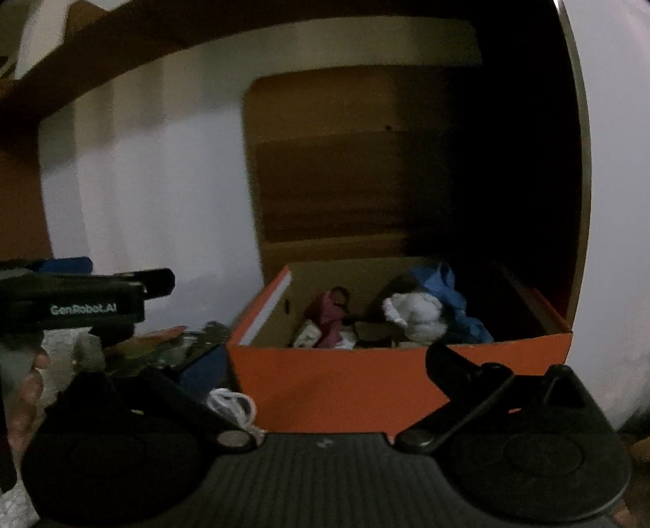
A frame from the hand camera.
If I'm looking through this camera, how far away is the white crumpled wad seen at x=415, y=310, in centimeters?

32.2

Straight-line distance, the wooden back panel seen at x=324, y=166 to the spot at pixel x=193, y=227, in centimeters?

20.6

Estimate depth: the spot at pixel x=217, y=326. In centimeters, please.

29.2

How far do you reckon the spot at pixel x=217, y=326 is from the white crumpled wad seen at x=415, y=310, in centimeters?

20.7

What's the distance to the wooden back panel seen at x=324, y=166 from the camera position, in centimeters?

38.8

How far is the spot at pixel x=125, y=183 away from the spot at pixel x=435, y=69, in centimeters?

48.4

